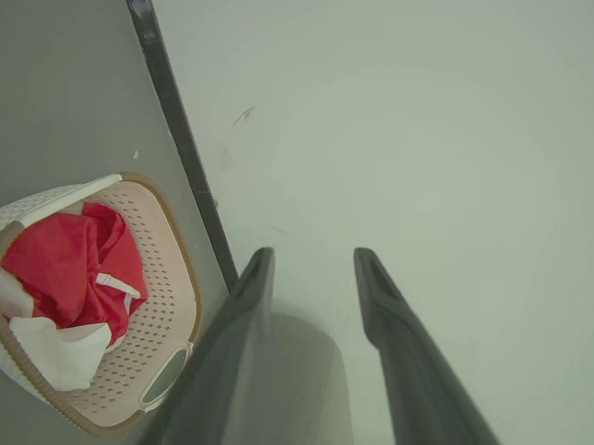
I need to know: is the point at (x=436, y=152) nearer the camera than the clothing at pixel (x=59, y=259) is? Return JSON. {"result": false}
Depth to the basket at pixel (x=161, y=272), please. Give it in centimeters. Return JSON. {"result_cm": 49.3}
